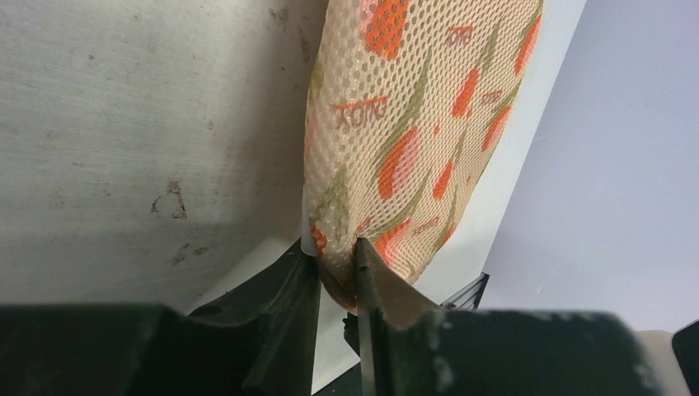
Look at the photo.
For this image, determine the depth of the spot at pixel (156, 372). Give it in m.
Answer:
0.031 metres
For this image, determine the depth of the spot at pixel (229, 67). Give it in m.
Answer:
0.114 metres
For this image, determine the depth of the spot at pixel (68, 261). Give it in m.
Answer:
0.096 metres
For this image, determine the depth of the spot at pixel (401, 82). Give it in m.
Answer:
0.124 metres
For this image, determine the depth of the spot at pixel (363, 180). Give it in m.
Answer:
0.127 metres
